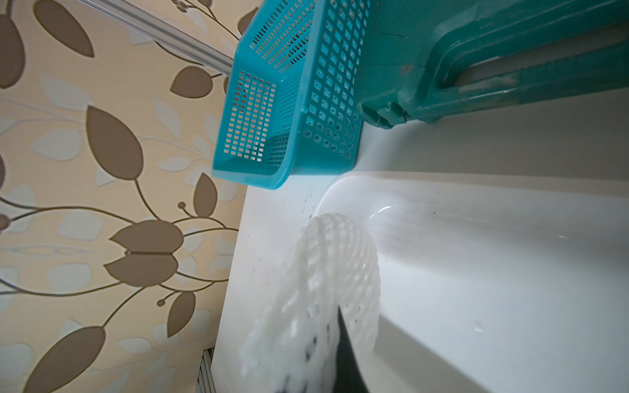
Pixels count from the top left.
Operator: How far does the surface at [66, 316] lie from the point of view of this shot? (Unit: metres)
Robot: Somewhere near 0.462 metres.
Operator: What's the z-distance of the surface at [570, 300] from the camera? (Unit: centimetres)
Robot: It's 11.3 centimetres away.
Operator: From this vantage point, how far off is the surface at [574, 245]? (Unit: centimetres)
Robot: Looks like 11.3 centimetres.
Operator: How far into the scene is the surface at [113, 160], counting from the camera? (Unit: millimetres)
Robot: I'd say 481 millimetres.
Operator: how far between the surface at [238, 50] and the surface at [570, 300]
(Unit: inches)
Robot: Estimated: 21.4 inches.
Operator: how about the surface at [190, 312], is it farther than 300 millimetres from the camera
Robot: Yes.
